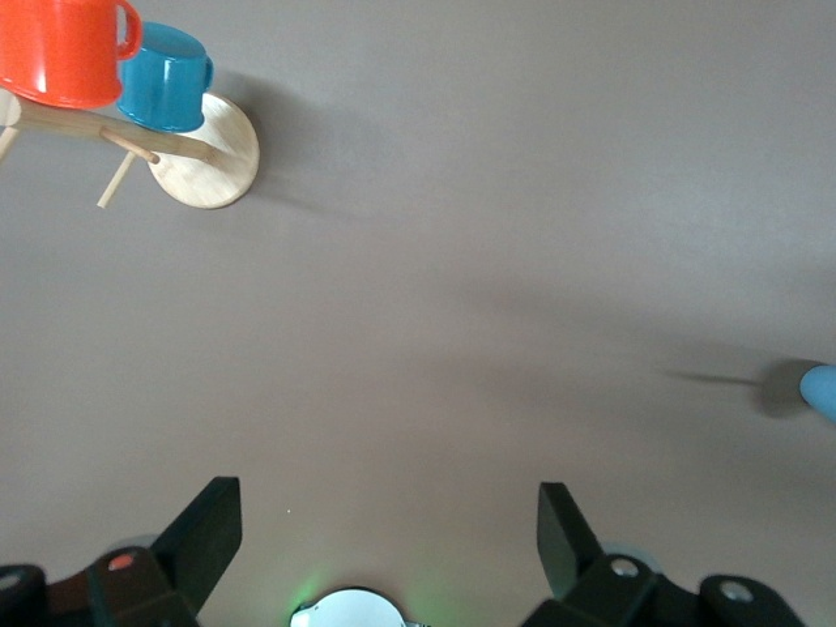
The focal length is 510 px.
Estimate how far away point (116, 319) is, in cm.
64.1
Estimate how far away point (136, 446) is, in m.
0.681
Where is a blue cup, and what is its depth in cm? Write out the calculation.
Pixel: (166, 79)
Edges: (154, 129), (175, 28)
Size in pixels = sqrt((175 - 154)**2 + (129 - 28)**2) = 103 px
Real size ~ 9.1 cm
Depth = focal length * real size / size in pixels = 510 * 9.1 / 103 = 45.1 cm
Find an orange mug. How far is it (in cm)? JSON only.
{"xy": [62, 51], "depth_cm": 30.8}
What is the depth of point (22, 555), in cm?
72.0
